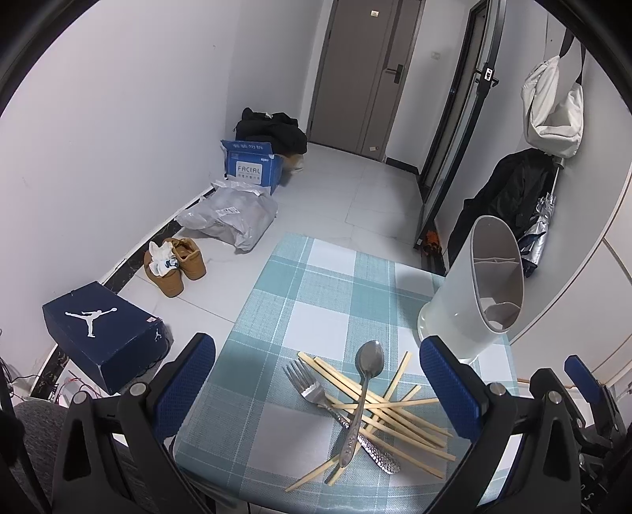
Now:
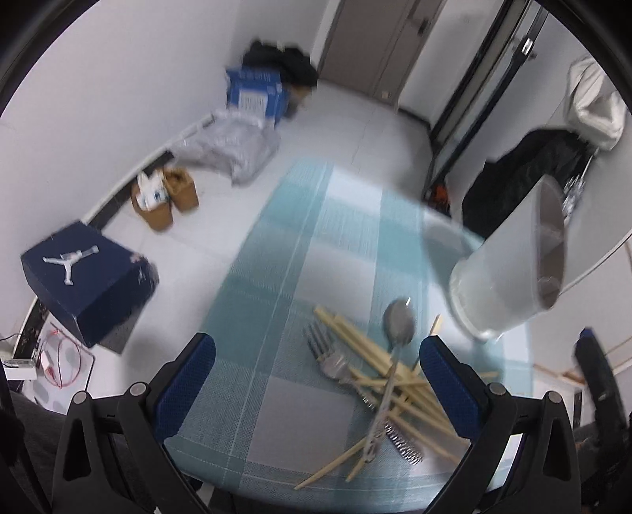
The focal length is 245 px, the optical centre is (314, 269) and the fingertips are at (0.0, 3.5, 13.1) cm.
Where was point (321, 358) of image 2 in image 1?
[305, 390]
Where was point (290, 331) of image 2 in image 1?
[280, 371]
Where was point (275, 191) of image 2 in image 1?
[267, 264]
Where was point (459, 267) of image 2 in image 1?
[425, 309]
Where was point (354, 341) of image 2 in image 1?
[331, 376]
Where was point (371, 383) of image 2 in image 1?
[345, 407]
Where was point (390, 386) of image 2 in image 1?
[360, 409]
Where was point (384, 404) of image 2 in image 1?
[356, 422]
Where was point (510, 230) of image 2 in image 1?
[458, 269]
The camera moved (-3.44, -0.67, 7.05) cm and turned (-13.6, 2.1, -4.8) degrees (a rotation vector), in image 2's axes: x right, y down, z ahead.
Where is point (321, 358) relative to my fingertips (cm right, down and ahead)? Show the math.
Match in image 1: (305, 390)
Lens distortion: too large to triangulate
Depth by eye ~ 19.8 cm
Right of the camera ~ 0.6 cm
Down from the camera ~ 7.5 cm
Offset = (right, down, depth) - fingertips = (0.6, 7.5, 19.8) - (0.0, 3.5, 13.1) = (0.6, 4.0, 6.7) cm
If I closed now, would that point be between the fingertips? no
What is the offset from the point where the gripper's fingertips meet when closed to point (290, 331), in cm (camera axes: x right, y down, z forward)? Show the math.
Match in image 1: (280, 371)
Lens distortion: too large to triangulate
Depth by eye ~ 20.2 cm
Right of the camera ~ -2.0 cm
Down from the camera ~ 5.3 cm
Offset = (right, down, depth) - fingertips = (-2.0, 5.3, 20.2) - (0.0, 3.5, 13.1) = (-2.0, 1.8, 7.1) cm
If I closed now, would that point be between the fingertips? no
